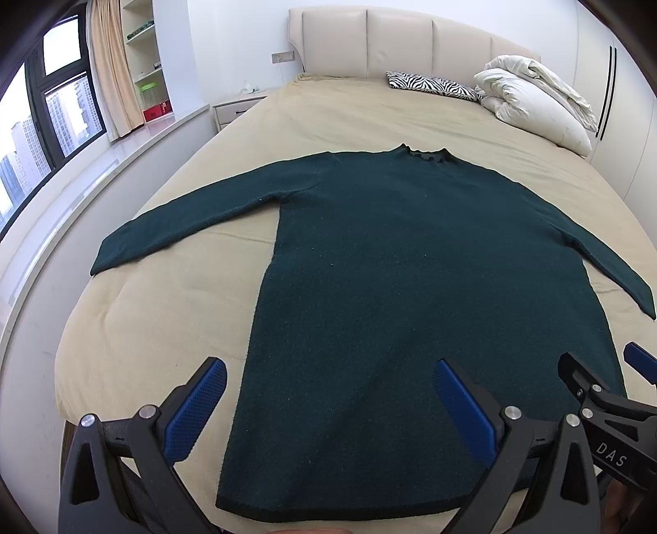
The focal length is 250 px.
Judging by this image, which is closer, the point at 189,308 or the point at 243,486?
the point at 243,486

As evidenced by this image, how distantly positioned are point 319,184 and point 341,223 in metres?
0.089

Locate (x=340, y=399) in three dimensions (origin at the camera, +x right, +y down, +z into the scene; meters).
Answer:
(0.009, 0.085, 0.167)

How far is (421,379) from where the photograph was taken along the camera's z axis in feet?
0.560

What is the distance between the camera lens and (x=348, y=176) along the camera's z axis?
34.3 centimetres

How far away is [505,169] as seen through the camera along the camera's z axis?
42.9cm

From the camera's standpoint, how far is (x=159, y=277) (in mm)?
249

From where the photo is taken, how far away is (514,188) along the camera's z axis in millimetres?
344

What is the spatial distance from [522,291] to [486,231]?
0.093m

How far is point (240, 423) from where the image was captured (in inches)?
5.99

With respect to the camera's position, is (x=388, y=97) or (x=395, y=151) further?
(x=388, y=97)

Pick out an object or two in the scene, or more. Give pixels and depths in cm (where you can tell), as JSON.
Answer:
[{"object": "zebra-print cushion", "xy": [431, 84], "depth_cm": 108.4}, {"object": "beige bed", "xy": [173, 312], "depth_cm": 22.0}, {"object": "bundled white duvet", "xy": [534, 99]}, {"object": "dark green long-sleeved sweater", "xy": [411, 288], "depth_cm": 22.3}]

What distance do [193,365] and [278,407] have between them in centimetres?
8.8

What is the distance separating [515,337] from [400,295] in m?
0.123

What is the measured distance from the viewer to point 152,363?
0.186 meters

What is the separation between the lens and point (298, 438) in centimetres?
14.8

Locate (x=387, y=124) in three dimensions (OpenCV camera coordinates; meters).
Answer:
(0.156, -0.418, 0.561)

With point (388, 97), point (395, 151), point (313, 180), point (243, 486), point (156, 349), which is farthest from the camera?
point (388, 97)
